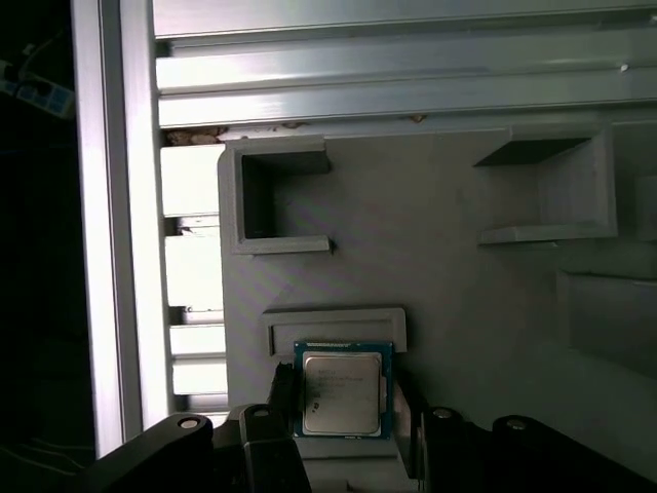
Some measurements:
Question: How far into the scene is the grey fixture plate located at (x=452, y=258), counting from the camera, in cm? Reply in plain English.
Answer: The grey fixture plate located at (x=452, y=258) has a depth from the camera of 17.1 cm.

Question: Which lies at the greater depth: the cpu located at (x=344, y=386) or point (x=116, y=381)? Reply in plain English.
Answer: Given the cpu located at (x=344, y=386) and point (x=116, y=381), the farther one from the lens is point (x=116, y=381).

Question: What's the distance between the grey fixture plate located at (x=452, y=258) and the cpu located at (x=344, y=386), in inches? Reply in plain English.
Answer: The actual distance between the grey fixture plate located at (x=452, y=258) and the cpu located at (x=344, y=386) is close to 2.7 in.

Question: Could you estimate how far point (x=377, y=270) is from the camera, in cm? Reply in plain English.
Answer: Looking through the camera, point (x=377, y=270) is about 17.2 cm away.

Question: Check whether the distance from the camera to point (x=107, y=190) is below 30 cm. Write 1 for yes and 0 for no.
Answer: 1

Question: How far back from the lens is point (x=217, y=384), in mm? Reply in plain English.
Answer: The depth of point (x=217, y=384) is 183 mm.

